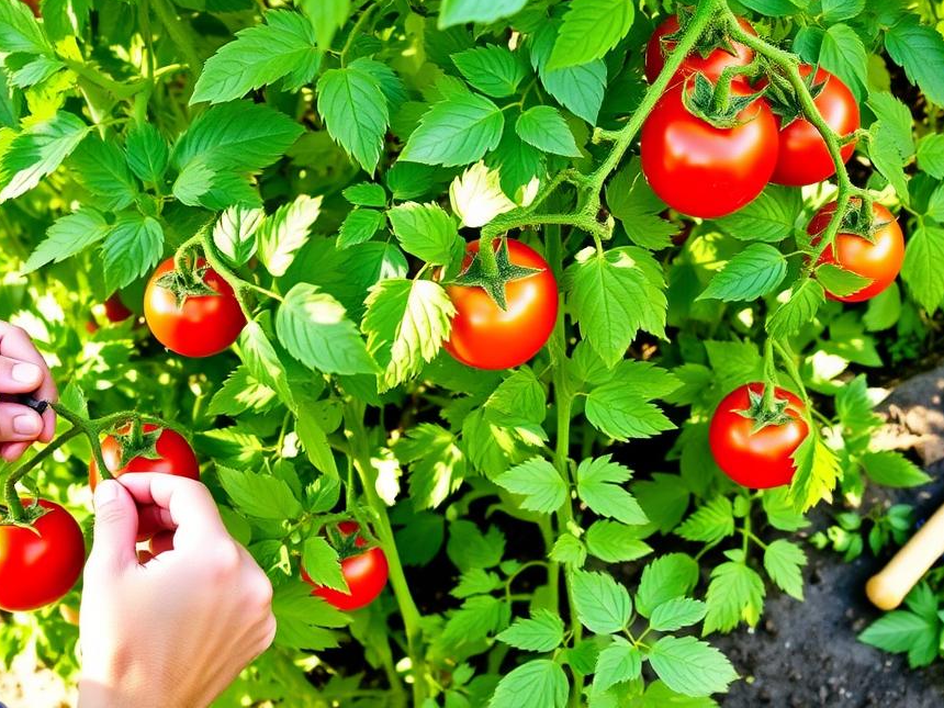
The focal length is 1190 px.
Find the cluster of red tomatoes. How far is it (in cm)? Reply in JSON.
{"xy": [729, 186], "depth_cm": 56.3}
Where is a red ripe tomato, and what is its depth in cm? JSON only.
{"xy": [706, 156], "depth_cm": 55.2}
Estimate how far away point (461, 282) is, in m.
0.575
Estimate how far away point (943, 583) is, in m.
0.886
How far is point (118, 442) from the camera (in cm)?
66.1
